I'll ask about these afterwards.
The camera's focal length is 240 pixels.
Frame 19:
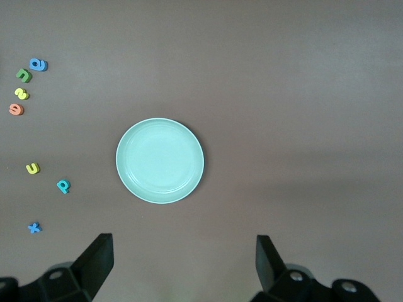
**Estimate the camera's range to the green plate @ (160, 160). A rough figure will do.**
about 564 millimeters

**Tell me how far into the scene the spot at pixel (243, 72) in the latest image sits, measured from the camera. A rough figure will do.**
about 525 millimeters

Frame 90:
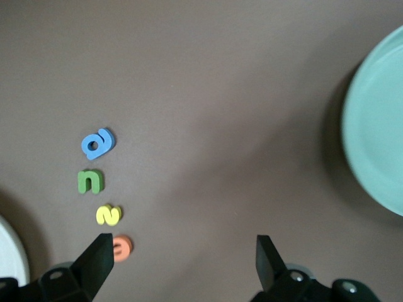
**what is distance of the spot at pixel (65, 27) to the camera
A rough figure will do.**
about 251 millimeters

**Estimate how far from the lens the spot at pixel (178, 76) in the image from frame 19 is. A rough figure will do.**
about 531 millimeters

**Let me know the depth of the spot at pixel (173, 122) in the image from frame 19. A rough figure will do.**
about 527 millimeters

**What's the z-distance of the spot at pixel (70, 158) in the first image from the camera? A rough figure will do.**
about 578 millimeters

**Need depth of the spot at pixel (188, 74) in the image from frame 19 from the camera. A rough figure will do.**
about 529 millimeters

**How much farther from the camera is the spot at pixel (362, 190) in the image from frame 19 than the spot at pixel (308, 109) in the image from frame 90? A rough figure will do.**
315 millimeters

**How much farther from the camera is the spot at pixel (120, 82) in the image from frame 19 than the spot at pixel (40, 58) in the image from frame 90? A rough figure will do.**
283 millimeters

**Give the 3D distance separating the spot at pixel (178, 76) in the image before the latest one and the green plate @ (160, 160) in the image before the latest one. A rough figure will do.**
about 192 millimeters

